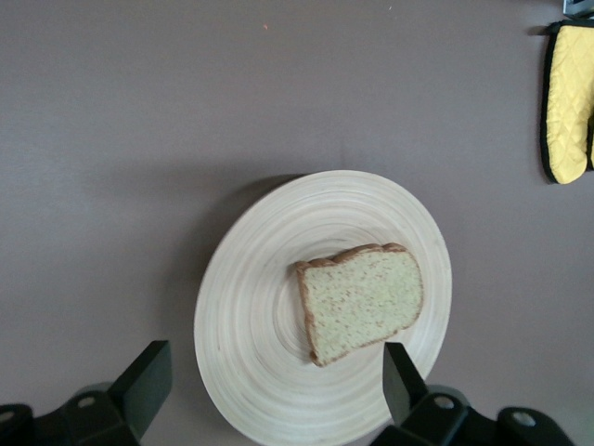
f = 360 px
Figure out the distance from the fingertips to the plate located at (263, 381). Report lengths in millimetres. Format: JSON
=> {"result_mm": 234}
